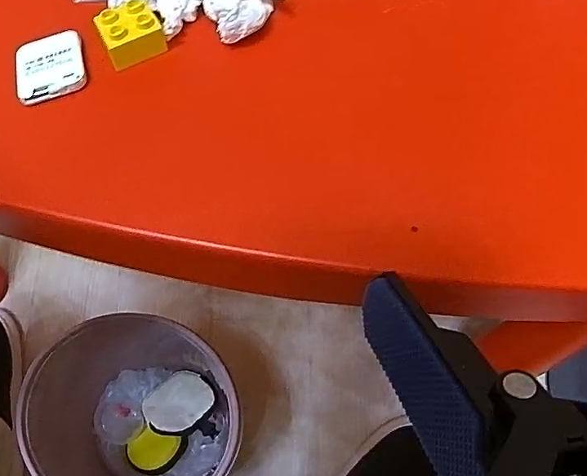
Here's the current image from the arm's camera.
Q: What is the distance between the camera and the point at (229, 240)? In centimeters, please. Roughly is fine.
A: 21 cm
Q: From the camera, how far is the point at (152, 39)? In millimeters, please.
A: 244 mm
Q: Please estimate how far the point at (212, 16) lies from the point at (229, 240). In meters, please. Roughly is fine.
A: 0.13 m
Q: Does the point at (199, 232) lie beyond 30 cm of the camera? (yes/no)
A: no
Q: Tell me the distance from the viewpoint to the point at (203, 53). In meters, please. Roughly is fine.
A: 0.26 m
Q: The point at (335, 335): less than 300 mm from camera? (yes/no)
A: no
